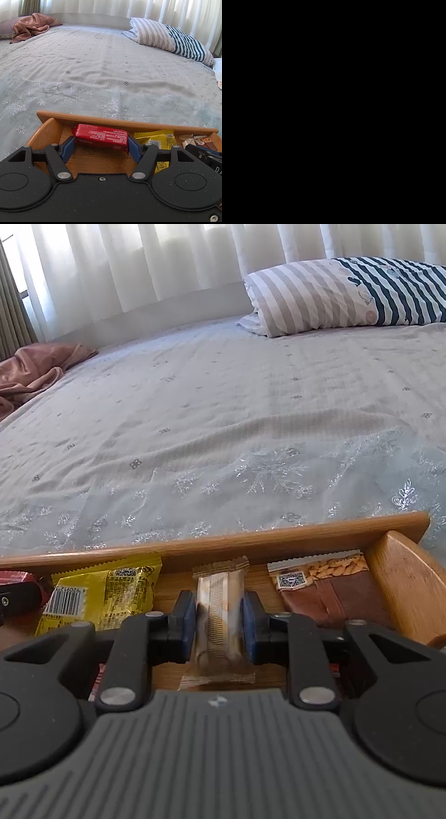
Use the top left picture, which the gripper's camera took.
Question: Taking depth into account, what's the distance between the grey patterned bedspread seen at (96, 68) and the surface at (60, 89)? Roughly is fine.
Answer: roughly 0.14 metres

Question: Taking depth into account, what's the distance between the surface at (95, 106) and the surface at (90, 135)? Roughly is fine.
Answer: roughly 0.09 metres

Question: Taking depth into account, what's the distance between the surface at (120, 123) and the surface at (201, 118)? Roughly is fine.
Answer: roughly 0.23 metres

